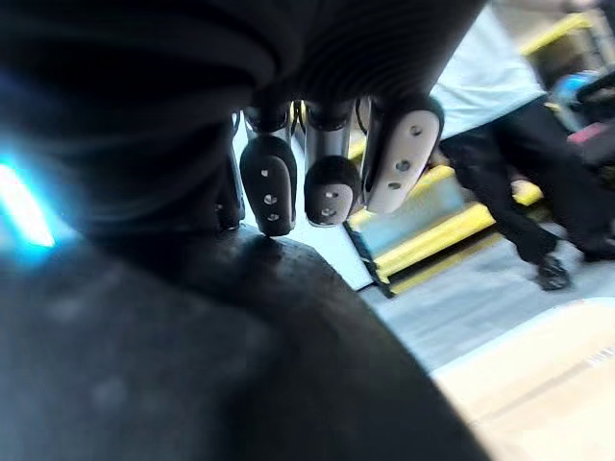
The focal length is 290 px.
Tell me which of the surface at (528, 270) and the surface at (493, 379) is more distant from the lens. The surface at (528, 270).
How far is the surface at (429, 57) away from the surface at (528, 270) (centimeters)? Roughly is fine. 155 centimetres.
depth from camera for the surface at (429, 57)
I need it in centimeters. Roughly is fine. 6 centimetres.
